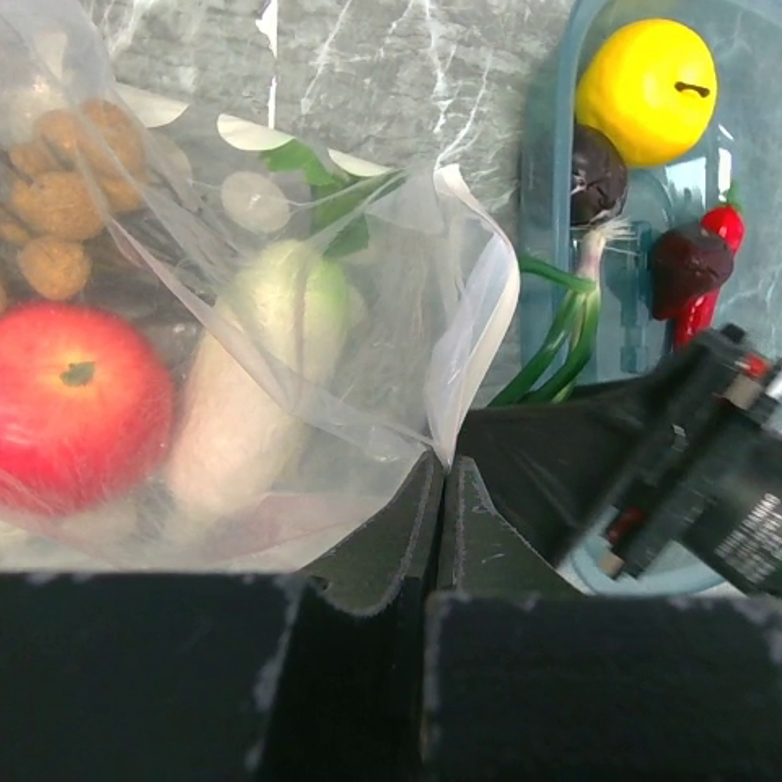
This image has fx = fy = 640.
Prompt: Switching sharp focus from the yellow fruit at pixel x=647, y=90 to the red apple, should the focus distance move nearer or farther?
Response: Nearer

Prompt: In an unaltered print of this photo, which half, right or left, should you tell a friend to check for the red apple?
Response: Left

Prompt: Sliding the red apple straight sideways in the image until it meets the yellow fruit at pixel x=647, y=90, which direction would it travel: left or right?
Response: Right

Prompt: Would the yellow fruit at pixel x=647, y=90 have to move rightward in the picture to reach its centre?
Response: No

